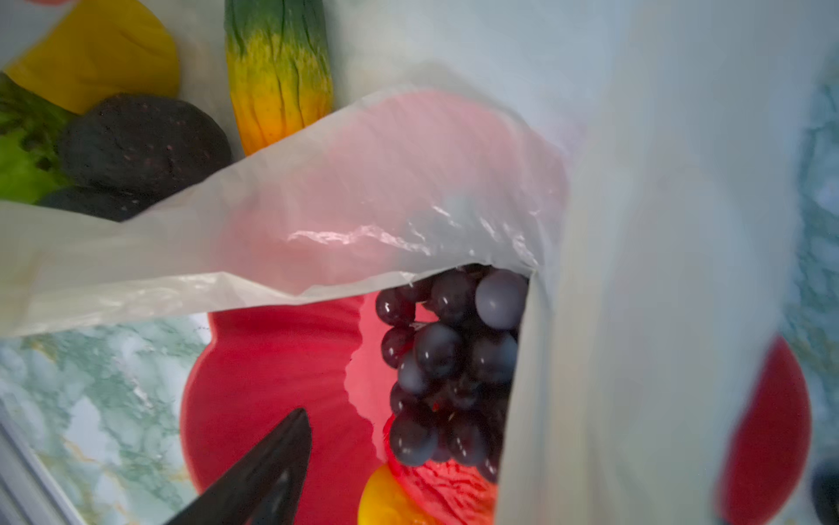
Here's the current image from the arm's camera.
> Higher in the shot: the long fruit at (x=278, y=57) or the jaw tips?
In the shot, the long fruit at (x=278, y=57) appears higher than the jaw tips.
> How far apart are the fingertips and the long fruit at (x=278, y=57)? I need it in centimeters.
The long fruit at (x=278, y=57) is 17 centimeters away.
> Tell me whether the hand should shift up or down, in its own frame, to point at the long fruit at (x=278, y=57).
Shift up.
